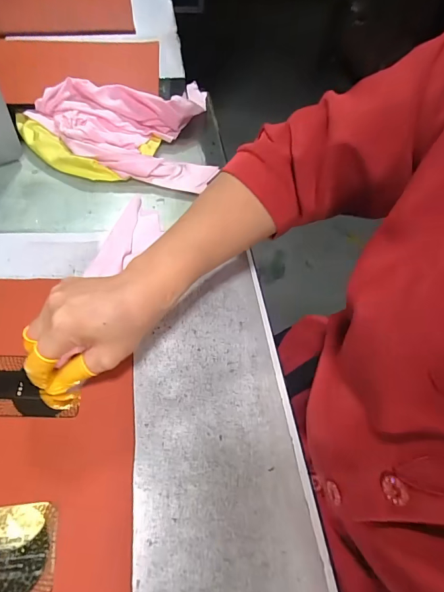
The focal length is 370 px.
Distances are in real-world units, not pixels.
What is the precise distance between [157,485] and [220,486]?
4.4 centimetres

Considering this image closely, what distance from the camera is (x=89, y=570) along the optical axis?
22.1cm

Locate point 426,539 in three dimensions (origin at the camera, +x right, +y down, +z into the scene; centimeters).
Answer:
(8.2, 10.1, 17.6)

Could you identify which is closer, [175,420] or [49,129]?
[175,420]

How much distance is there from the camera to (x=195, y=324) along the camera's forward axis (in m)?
0.336

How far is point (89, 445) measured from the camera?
25.7 cm

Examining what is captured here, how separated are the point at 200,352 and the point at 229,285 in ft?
0.262

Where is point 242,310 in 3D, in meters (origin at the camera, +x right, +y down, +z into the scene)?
(0.015, 0.013, 0.354)

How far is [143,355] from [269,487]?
5.32 inches

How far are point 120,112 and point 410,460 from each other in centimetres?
49.9

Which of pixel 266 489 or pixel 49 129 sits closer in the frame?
pixel 266 489

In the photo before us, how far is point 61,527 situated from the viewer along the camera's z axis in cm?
22.6

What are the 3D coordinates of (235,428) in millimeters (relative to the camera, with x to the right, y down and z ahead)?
(6, 100, 291)

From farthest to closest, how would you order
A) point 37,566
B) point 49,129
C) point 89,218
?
point 49,129 > point 89,218 > point 37,566

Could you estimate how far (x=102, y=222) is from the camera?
0.397m

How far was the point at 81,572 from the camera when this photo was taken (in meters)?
0.219

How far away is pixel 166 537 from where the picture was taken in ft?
0.797

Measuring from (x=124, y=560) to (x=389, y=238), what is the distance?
0.253 meters

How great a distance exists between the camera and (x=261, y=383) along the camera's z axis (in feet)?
1.037

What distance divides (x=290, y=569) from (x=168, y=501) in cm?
8.4

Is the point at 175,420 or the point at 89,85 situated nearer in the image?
the point at 175,420

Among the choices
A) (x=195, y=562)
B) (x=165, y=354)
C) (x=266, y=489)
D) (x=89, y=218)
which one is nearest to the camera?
(x=195, y=562)

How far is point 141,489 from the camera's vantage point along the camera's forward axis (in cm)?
25.4
